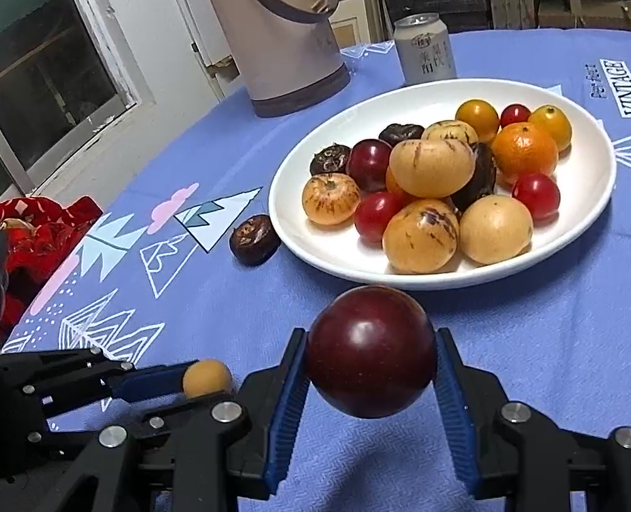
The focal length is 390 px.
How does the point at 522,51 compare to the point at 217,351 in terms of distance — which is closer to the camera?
the point at 217,351

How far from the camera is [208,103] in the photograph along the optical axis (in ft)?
5.042

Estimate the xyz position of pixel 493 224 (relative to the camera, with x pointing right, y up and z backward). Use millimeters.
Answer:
(93, 17, -187)

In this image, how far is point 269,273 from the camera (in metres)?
0.285

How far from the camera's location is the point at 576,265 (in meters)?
0.187

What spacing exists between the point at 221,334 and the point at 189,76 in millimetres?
1495

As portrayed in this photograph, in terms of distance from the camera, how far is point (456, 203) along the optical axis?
0.711 ft

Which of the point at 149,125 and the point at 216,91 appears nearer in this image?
the point at 149,125

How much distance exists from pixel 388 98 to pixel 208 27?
1.449m

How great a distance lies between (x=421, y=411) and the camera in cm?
17.1

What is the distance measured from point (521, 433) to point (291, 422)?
0.181 feet

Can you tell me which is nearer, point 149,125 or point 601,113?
point 601,113

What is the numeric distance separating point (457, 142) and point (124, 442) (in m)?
0.193

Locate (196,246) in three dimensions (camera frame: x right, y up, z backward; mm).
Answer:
(-113, 9, -352)

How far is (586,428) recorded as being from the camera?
0.420 ft

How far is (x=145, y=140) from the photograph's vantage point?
136.5 centimetres

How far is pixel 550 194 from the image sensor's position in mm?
194

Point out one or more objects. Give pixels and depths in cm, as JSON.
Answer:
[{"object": "dark plum", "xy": [370, 350], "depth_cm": 10.0}, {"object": "white plate", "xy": [594, 202], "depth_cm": 17.6}]
